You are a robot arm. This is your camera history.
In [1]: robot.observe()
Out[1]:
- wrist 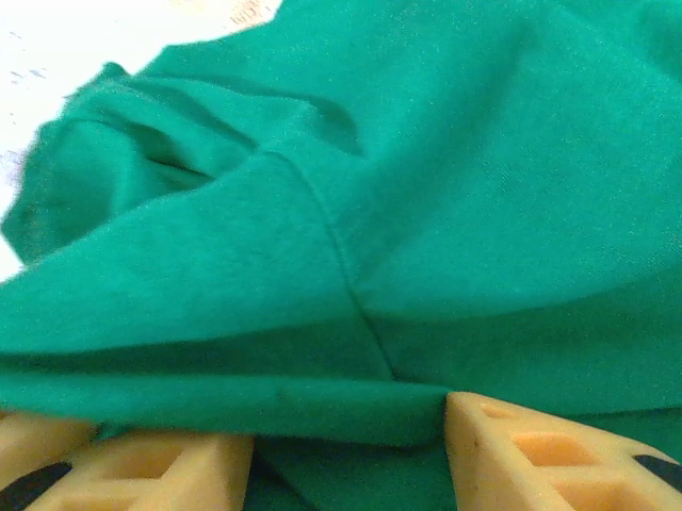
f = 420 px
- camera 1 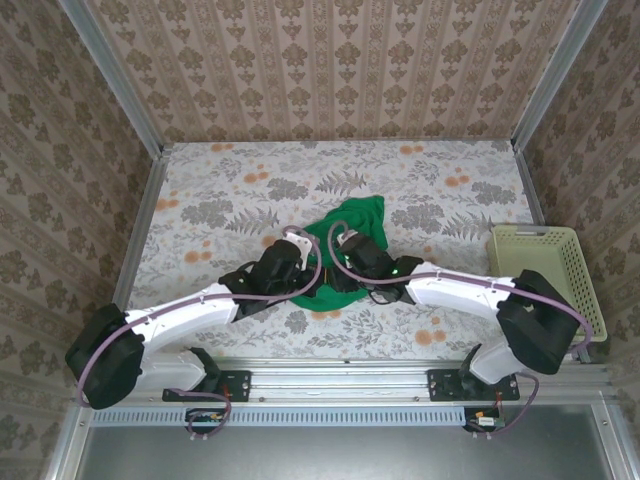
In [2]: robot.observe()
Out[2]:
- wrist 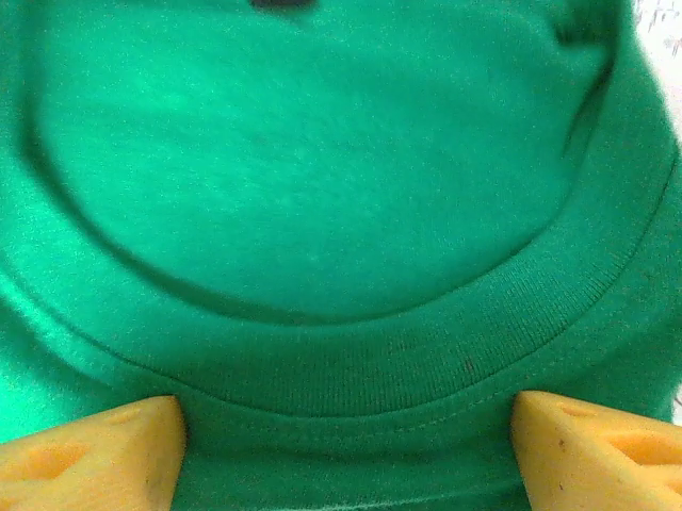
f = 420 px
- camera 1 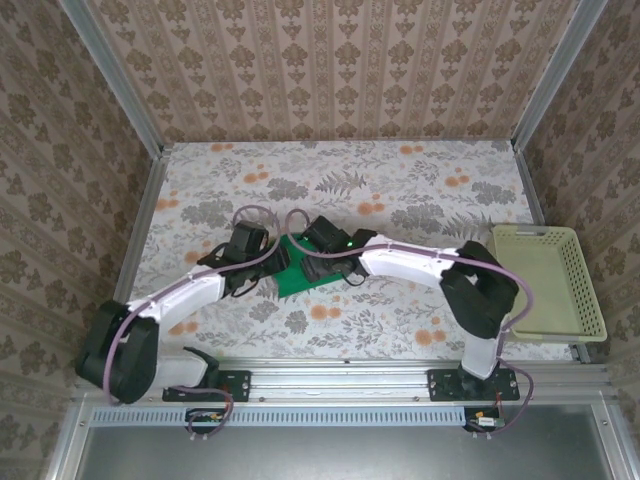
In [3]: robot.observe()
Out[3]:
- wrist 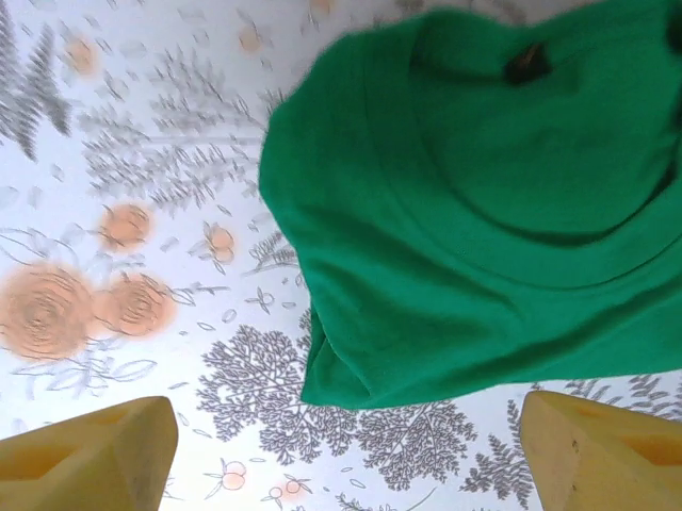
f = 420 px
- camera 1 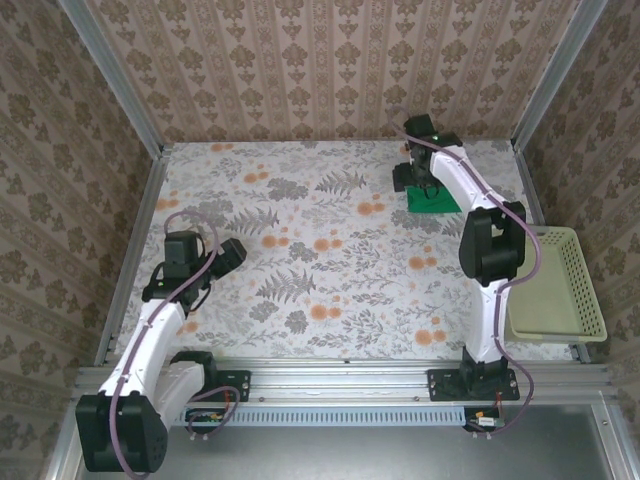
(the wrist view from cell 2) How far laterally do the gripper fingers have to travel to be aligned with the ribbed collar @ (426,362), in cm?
1.8 cm right
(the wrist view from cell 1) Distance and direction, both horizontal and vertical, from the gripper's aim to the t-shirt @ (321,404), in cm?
0.6 cm left and 1.3 cm up
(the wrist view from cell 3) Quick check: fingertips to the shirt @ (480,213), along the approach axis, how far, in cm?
about 8.9 cm
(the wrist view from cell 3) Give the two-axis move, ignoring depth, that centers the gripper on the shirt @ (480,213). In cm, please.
5.4 cm right and 1.6 cm up
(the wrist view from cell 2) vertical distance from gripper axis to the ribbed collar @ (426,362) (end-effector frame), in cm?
0.8 cm up
